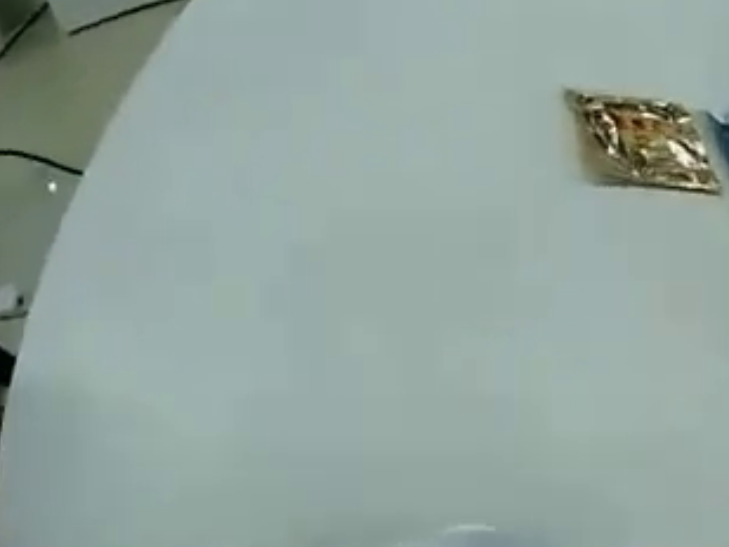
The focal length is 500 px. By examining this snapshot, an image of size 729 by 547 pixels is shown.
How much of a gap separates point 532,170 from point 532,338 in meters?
0.073

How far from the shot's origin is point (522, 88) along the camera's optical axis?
21.5 cm

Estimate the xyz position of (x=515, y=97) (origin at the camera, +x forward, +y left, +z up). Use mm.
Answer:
(212, -66, 82)

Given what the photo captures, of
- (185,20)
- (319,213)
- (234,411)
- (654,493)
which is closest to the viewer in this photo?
(654,493)

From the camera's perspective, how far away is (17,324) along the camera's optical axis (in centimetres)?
107.9

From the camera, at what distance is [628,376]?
0.442 ft

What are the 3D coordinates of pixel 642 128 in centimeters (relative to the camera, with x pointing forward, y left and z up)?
(19.4, -12.2, 7.0)

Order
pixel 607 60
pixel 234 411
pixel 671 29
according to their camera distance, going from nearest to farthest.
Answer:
1. pixel 234 411
2. pixel 607 60
3. pixel 671 29

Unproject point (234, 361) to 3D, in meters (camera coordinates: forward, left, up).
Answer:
(0.154, 0.042, -0.027)

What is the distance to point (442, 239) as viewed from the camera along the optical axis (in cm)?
17.0

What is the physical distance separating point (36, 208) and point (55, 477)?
1.512 metres

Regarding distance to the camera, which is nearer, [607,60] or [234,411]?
[234,411]

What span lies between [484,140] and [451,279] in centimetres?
7.1

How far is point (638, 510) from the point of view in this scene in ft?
0.368

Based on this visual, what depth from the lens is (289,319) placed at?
0.526ft

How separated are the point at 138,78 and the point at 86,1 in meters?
2.421

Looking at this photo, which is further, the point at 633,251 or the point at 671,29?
the point at 671,29

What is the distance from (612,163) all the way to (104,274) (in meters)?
0.210

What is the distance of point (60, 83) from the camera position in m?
1.744

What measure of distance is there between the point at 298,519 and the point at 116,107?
1735 mm

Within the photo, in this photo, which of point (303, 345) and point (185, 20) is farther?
point (185, 20)

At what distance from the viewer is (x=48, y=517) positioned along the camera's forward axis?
13.2cm

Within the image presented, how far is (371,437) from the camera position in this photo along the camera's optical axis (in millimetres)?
136
